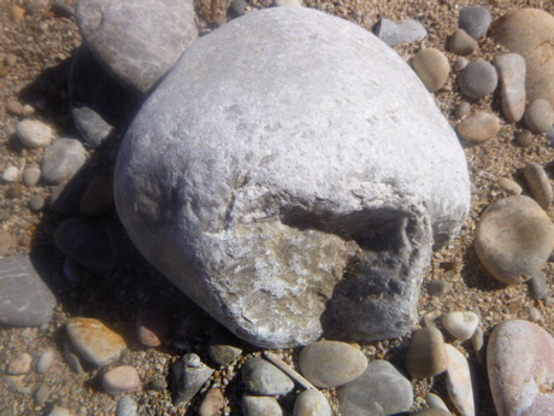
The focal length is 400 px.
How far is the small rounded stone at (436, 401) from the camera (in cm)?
33.8
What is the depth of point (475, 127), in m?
0.44
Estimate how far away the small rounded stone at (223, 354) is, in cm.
35.4
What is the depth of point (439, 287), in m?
0.37
